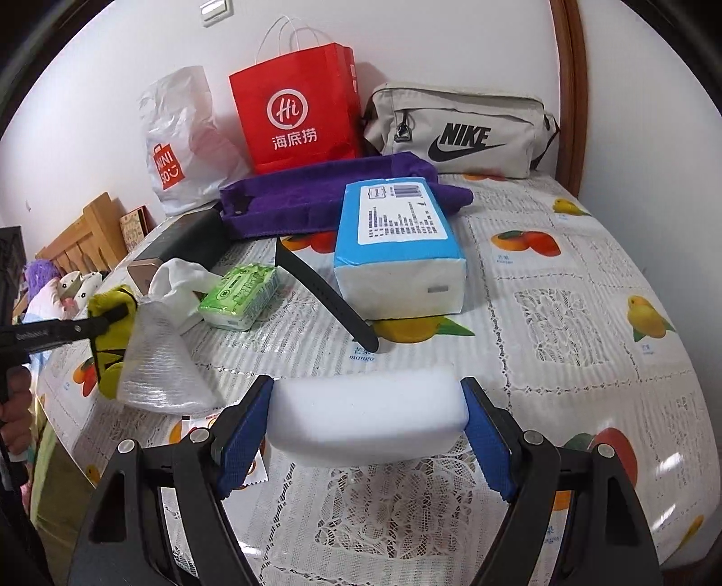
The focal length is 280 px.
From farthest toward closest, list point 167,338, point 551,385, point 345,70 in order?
1. point 345,70
2. point 167,338
3. point 551,385

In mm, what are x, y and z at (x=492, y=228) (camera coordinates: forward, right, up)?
(294, 146, 92)

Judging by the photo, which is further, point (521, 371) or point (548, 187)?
point (548, 187)

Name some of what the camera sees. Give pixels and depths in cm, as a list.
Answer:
- white foam block (368,413): 10.1 cm

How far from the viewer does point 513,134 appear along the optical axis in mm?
374

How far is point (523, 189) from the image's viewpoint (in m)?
0.387

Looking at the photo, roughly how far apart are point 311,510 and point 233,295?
176 millimetres

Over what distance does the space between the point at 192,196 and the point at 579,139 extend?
2.889ft

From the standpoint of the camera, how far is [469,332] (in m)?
0.192

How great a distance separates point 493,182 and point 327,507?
49.3 cm

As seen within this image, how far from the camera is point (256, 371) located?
190mm

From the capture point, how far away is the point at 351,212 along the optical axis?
0.749ft

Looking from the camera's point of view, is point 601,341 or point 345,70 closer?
point 601,341

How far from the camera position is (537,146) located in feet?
1.297

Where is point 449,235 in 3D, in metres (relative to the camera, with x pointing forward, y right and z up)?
(0.188, 0.059, 0.051)

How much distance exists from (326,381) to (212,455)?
58 mm

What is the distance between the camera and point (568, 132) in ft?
1.387

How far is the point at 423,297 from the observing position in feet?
0.642
